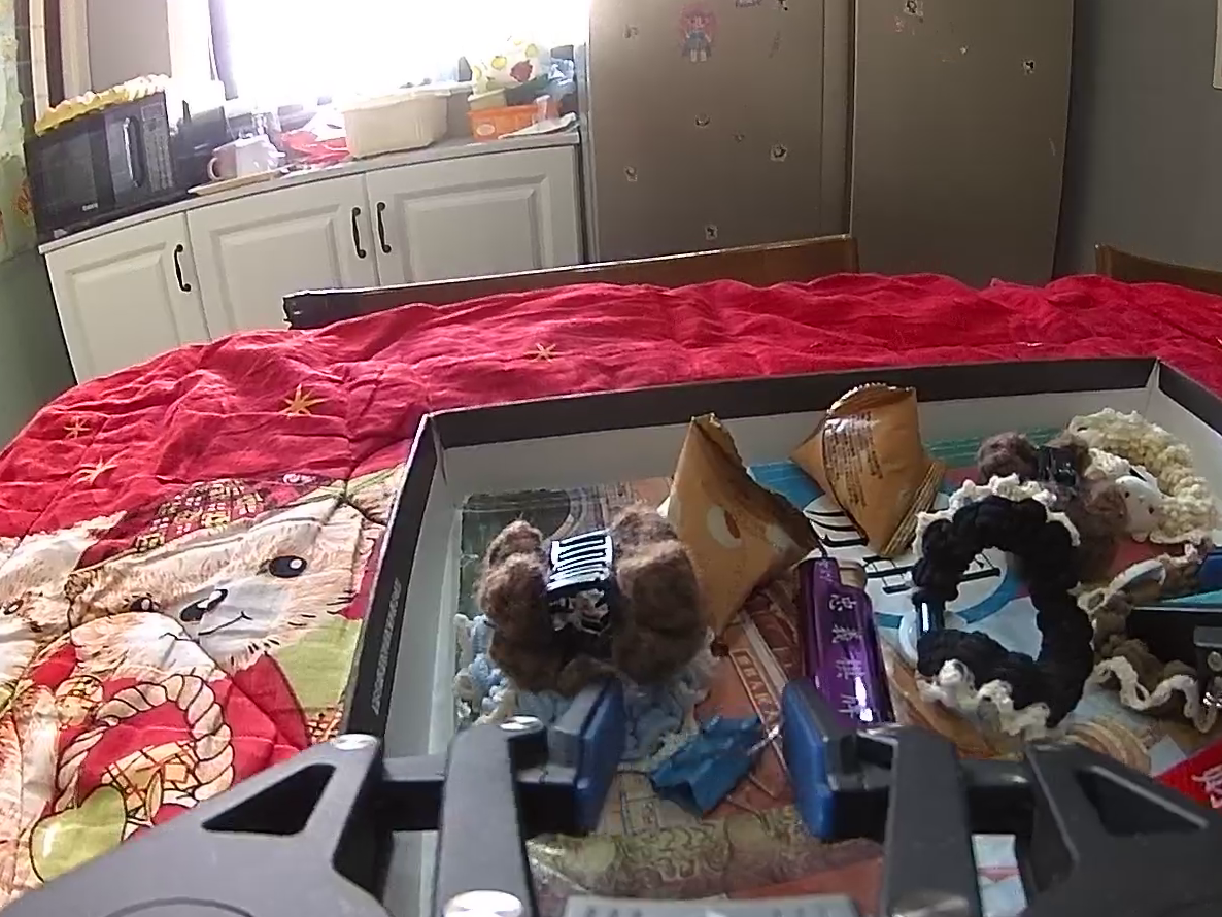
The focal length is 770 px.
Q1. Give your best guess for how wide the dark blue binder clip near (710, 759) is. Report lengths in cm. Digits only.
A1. 1.5

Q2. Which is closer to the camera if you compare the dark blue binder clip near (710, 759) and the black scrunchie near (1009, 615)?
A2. dark blue binder clip

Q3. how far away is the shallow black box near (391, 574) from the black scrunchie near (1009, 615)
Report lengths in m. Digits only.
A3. 0.178

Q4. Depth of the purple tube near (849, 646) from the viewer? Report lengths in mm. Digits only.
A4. 191

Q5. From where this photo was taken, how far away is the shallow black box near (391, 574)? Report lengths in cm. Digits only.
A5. 19.0

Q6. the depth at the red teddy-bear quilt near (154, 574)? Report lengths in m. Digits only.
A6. 0.240

